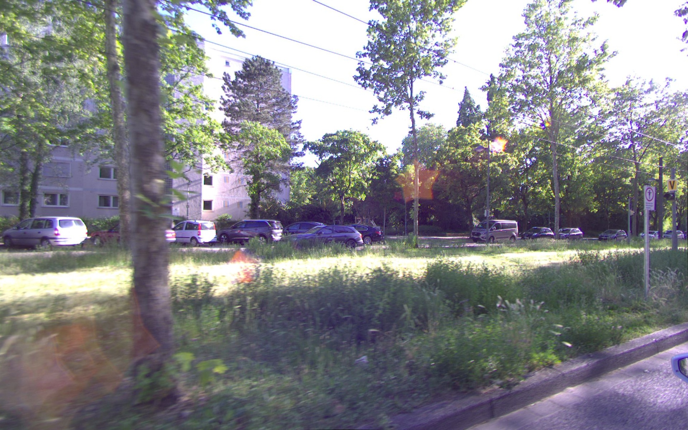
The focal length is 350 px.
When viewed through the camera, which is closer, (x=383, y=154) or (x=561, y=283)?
(x=561, y=283)

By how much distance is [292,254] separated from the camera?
12779 mm

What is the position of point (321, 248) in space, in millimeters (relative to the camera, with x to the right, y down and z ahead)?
(-1007, 1193, 14371)

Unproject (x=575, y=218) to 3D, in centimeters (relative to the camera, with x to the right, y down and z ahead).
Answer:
(3699, 5, 5700)

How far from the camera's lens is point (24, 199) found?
88.4 feet

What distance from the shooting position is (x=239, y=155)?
3427 centimetres

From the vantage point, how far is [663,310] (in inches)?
215

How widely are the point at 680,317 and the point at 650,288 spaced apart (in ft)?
6.12

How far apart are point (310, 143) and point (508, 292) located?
88.1 ft

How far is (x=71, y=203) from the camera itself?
33.8 metres

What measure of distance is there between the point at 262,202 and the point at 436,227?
22.7m

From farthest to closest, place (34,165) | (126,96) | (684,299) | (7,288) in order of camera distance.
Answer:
(34,165)
(7,288)
(684,299)
(126,96)

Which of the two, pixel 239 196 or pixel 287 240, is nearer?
pixel 287 240

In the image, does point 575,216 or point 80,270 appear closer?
point 80,270

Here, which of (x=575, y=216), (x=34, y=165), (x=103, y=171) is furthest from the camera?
(x=575, y=216)

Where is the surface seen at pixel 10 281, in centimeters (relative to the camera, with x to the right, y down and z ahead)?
(-635, 116, 667)

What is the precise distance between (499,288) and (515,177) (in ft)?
129

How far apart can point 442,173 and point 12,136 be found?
3254 cm

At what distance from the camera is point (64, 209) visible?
33.5m

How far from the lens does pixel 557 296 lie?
19.4 feet

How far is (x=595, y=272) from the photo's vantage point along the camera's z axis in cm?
824

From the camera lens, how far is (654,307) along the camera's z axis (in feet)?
18.6

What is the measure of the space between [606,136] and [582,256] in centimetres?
2883
